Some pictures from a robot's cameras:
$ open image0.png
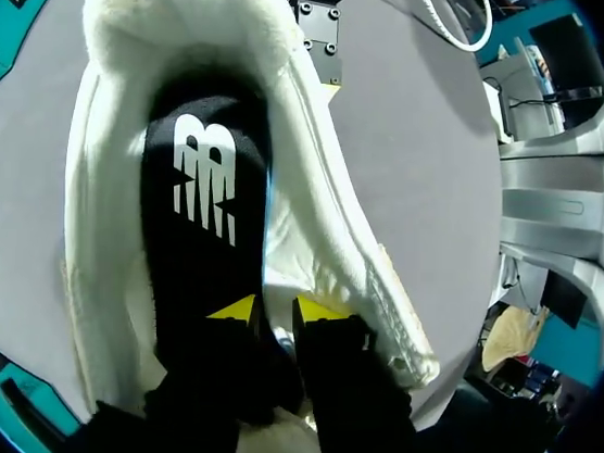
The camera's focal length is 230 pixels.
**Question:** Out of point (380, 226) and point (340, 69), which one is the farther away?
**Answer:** point (380, 226)

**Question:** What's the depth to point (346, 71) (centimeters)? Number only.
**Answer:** 14.3

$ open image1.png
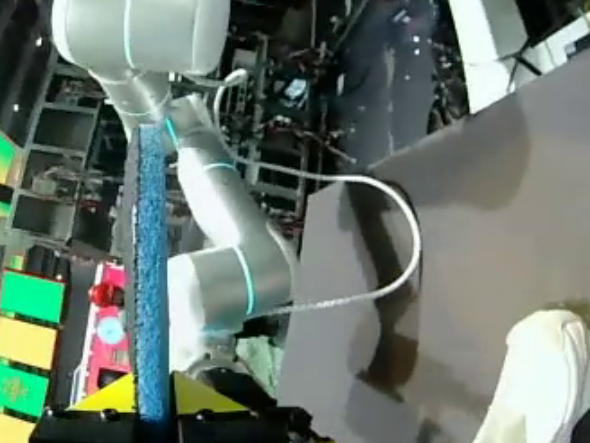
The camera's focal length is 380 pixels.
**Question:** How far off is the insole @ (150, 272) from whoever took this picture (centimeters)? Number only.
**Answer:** 8.6

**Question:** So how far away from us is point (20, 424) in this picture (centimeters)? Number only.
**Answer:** 506.7

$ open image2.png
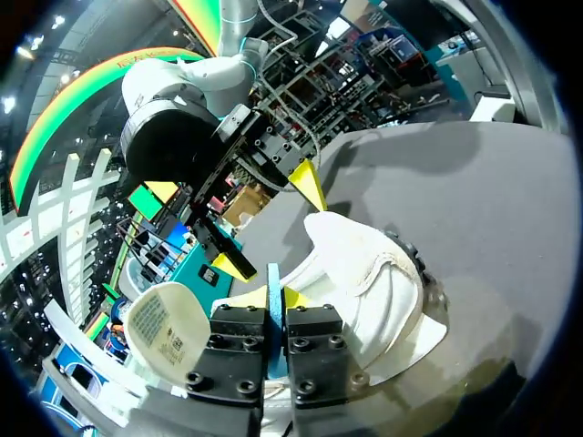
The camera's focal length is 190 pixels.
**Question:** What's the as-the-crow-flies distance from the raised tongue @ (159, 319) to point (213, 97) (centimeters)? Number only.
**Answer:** 30.1

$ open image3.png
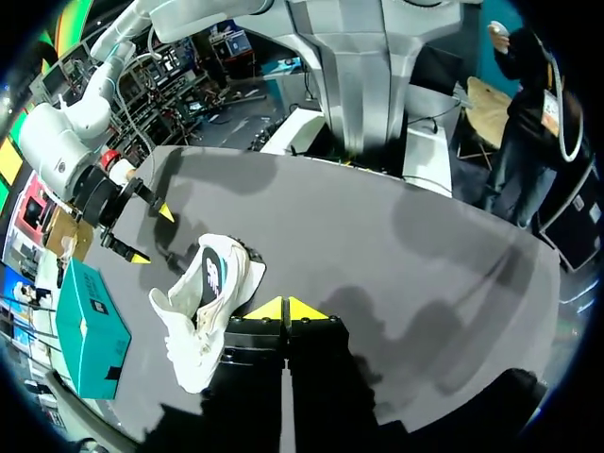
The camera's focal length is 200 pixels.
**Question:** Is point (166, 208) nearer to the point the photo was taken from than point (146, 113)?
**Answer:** Yes

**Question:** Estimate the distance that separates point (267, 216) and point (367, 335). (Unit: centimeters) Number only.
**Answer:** 29.2

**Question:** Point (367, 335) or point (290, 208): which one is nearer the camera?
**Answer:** point (367, 335)

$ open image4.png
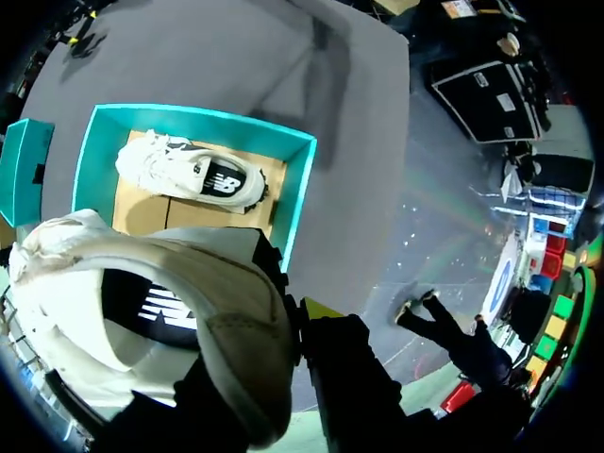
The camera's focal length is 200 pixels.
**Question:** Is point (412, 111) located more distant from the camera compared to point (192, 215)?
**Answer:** Yes

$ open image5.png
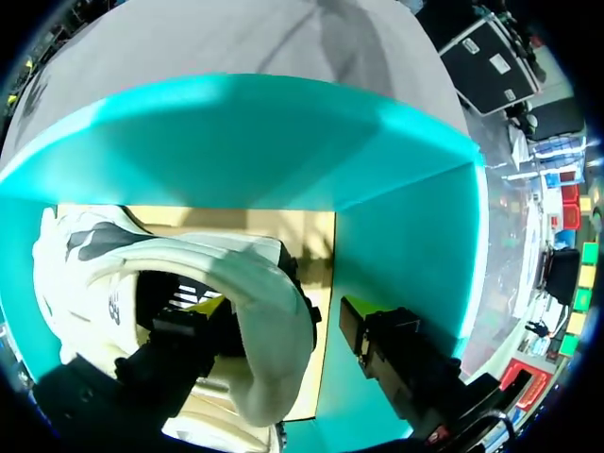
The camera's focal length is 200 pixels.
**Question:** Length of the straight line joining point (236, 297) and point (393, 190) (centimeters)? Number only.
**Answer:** 8.7

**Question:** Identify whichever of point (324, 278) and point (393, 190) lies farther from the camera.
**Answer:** point (324, 278)

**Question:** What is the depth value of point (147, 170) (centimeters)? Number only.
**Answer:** 6.2

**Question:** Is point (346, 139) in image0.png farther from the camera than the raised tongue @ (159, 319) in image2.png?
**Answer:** Yes

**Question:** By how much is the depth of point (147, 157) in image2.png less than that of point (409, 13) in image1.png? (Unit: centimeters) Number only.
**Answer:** 182.3

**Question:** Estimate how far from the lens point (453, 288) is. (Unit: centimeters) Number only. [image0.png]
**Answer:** 20.3

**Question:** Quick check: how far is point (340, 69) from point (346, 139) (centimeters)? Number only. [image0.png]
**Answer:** 6.5

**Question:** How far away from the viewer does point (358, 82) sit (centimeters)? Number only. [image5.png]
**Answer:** 18.8

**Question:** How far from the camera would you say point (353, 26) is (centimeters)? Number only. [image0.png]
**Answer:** 13.9

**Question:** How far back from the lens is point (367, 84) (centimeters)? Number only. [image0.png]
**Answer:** 14.9

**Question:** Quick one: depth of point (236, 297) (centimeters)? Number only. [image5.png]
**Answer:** 6.8

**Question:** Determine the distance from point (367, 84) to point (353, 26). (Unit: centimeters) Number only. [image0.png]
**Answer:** 6.3

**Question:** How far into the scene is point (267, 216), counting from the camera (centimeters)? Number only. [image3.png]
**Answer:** 40.7

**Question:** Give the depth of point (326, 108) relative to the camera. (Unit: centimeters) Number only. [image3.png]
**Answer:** 68.5

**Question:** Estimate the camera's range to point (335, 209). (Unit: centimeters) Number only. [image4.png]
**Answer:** 41.8

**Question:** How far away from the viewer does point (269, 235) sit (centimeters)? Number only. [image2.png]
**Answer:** 55.9

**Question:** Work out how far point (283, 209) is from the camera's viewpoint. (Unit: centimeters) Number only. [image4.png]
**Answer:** 31.7

